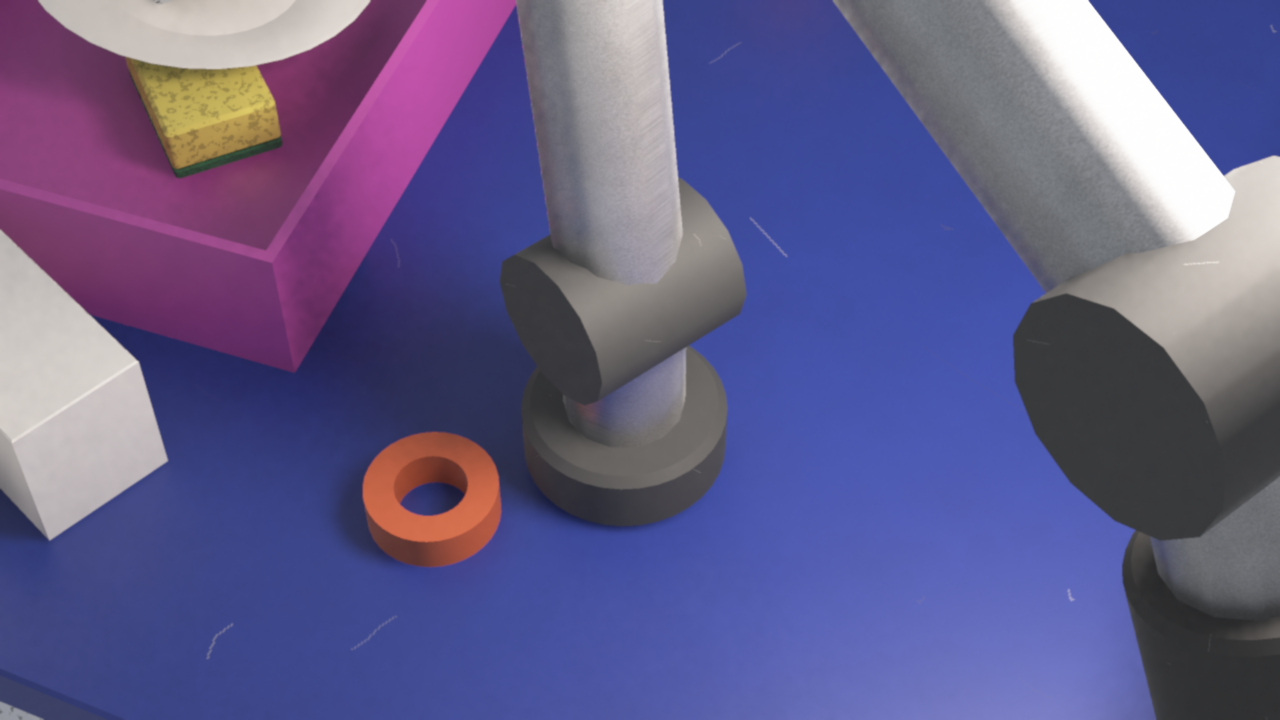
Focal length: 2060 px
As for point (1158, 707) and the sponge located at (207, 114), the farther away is the sponge located at (207, 114).
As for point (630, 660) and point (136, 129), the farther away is point (136, 129).
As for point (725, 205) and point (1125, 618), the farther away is point (725, 205).
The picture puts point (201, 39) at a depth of forty-one inches.
